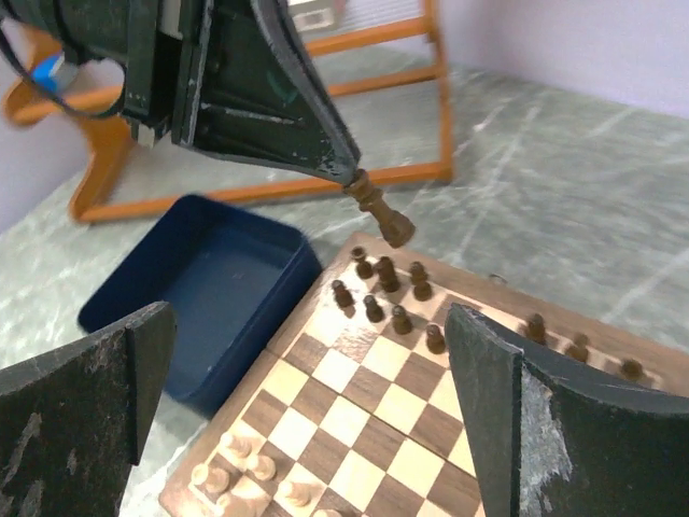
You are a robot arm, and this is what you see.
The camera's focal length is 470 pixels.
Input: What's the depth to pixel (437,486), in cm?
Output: 31.2 cm.
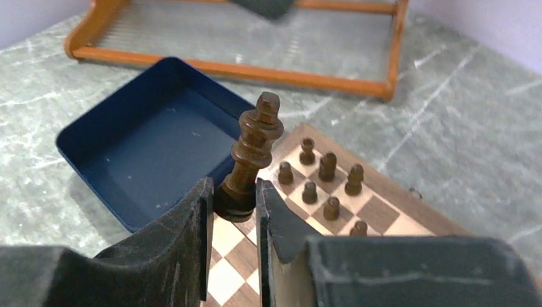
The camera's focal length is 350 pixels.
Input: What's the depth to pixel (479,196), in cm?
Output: 37.7 cm.
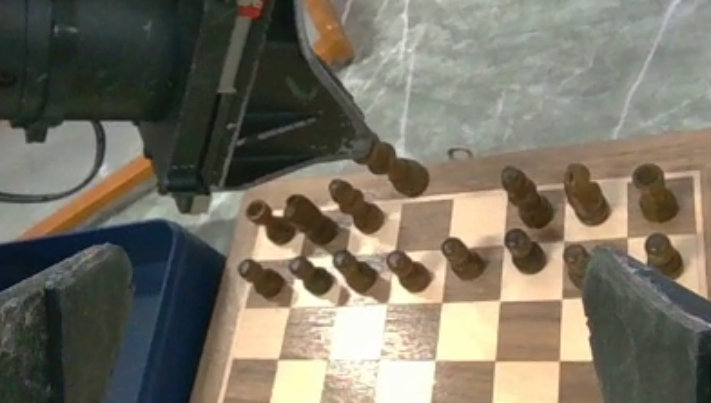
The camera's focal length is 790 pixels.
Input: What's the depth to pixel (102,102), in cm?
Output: 24.8 cm.
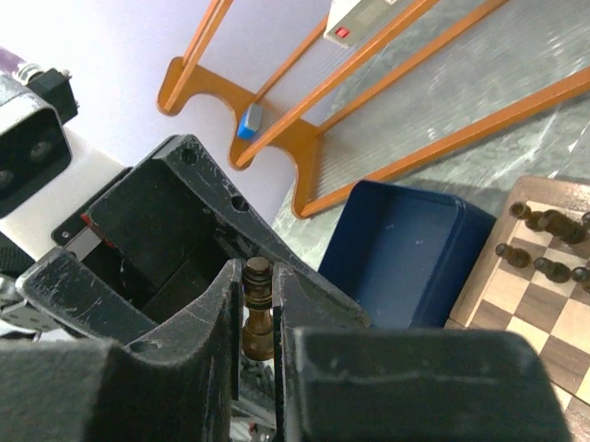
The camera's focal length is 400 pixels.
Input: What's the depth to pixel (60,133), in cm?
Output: 15.8 cm.
